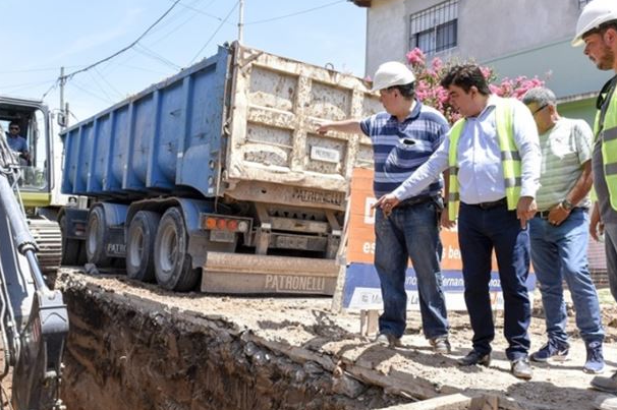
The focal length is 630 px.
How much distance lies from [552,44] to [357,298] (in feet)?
29.9

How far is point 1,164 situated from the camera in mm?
5463

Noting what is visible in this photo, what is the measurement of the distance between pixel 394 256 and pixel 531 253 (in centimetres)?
92

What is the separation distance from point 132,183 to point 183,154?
1.88m

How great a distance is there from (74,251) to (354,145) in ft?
18.5

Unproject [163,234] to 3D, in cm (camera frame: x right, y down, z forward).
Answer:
(-170, 35, 756)

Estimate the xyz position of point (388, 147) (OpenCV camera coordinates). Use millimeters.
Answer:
(511, -369, 4004)

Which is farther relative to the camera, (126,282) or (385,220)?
(126,282)

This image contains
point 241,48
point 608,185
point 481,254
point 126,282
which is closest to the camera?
point 608,185

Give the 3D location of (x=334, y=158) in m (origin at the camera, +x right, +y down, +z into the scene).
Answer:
(0.30, -0.52, 7.08)

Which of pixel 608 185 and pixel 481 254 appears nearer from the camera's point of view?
pixel 608 185

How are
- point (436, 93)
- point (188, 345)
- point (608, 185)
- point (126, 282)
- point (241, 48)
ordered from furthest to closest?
point (436, 93)
point (126, 282)
point (241, 48)
point (188, 345)
point (608, 185)

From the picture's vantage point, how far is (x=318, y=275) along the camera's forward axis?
7.21m

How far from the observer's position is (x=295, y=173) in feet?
22.2

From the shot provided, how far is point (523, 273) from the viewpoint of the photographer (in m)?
3.36

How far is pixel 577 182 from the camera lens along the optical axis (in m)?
3.64

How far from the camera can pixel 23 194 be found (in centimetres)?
858

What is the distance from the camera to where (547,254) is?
3855 millimetres

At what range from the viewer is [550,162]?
383 cm

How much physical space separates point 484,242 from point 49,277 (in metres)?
5.57

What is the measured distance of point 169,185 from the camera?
796 centimetres

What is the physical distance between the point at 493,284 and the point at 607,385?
8.27 ft
